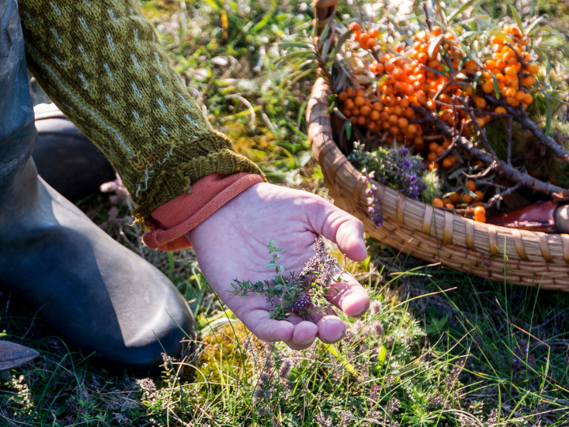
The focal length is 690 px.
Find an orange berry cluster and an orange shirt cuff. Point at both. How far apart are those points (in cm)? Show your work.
Orange berry cluster: at (431, 84), depth: about 68.1 cm
Orange shirt cuff: at (194, 209), depth: about 54.3 cm
Difference in the image plane: about 26.5 cm
Depth difference = 68.1 - 54.3 = 13.8 cm
Straight-line distance = sqrt(difference in the image plane^2 + depth difference^2) = sqrt(26.5^2 + 13.8^2) = 29.9 cm
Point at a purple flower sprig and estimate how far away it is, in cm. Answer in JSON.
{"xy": [295, 285], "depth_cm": 48.4}
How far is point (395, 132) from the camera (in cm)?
69.8
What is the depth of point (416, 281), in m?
0.654
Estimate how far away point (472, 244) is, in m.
0.591
